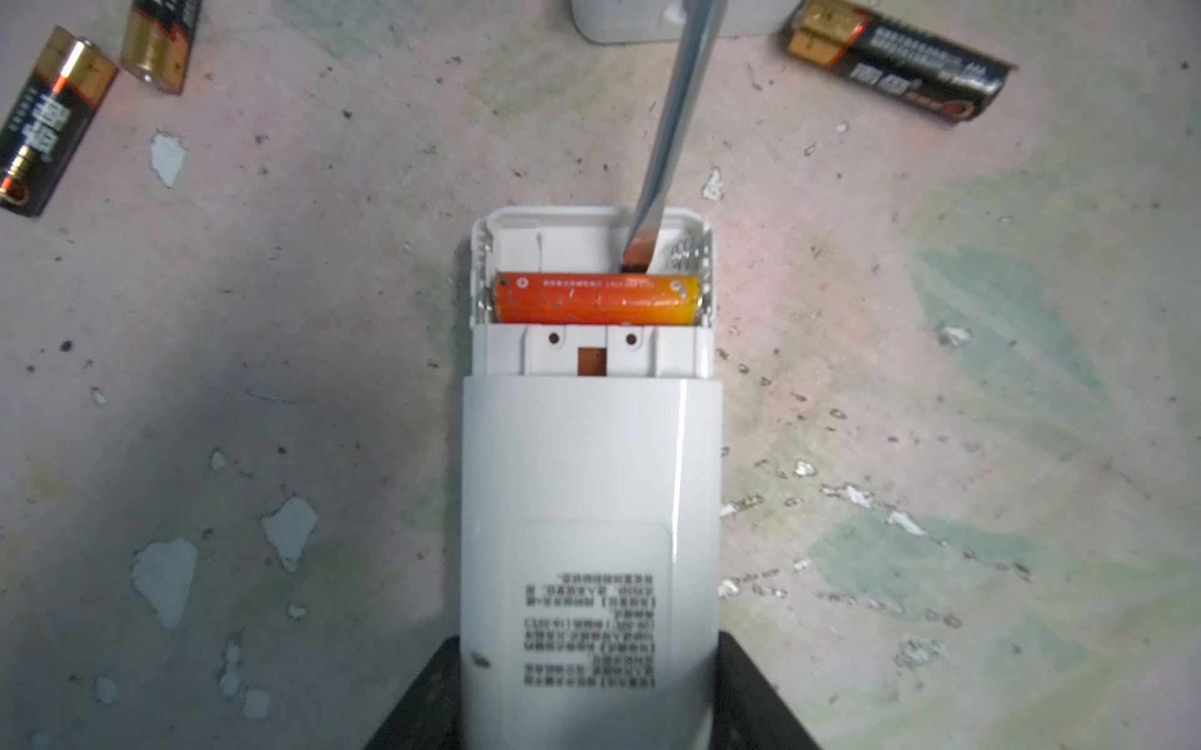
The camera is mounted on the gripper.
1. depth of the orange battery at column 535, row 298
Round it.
3 inches
